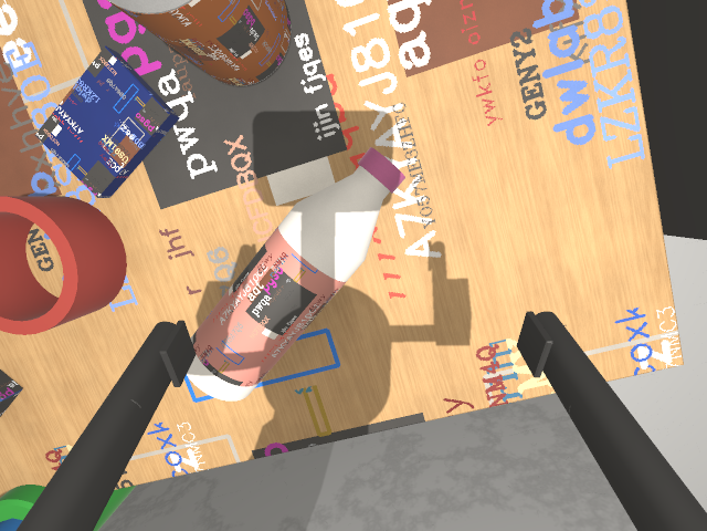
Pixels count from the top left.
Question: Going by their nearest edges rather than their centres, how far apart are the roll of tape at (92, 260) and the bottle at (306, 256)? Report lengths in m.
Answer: 0.077 metres.

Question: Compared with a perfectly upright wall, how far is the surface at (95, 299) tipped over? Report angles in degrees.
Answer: 1°.

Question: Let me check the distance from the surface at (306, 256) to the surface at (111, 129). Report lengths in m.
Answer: 0.177 metres.

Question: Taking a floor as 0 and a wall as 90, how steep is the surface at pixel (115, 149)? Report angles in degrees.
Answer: 0°.

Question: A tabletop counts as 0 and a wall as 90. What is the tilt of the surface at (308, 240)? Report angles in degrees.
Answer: 11°.

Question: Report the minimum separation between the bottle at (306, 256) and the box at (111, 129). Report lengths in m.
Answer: 0.111 metres.

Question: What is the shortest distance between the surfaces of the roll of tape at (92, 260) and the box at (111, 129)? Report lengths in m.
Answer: 0.014 metres.

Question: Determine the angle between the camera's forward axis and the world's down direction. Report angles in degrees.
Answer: 11°.

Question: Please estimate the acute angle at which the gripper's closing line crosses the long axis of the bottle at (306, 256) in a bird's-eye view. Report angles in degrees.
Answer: 49°.

